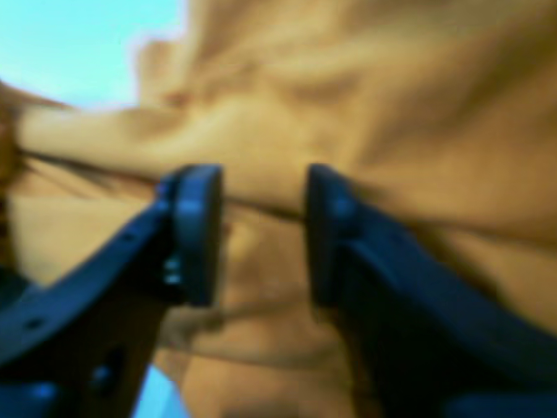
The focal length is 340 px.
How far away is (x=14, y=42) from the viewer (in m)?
0.234

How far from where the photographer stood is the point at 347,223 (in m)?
0.081

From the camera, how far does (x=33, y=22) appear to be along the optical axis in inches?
8.90

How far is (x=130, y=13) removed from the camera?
0.613 ft

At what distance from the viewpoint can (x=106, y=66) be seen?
191 mm

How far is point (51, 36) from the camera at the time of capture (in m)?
0.216

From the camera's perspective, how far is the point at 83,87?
0.649 ft

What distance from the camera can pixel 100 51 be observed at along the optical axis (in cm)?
19.5

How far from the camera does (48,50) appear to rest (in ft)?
0.708
